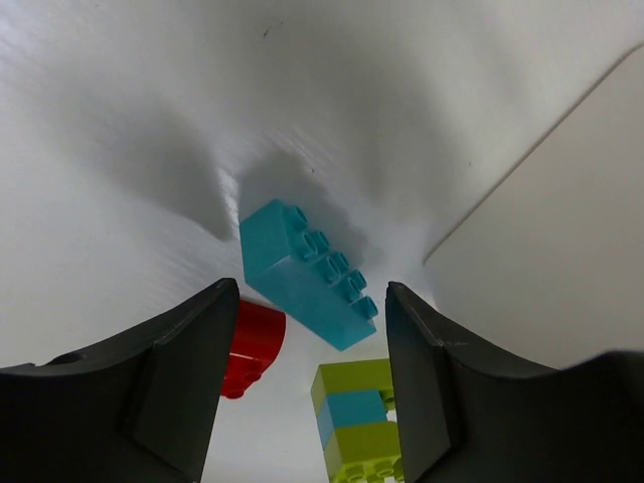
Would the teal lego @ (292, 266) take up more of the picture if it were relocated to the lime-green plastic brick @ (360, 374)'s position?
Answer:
no
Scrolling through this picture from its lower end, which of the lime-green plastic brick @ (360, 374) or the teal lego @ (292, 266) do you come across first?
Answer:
the lime-green plastic brick
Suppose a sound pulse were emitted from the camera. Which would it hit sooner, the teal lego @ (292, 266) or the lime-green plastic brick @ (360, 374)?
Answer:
the teal lego
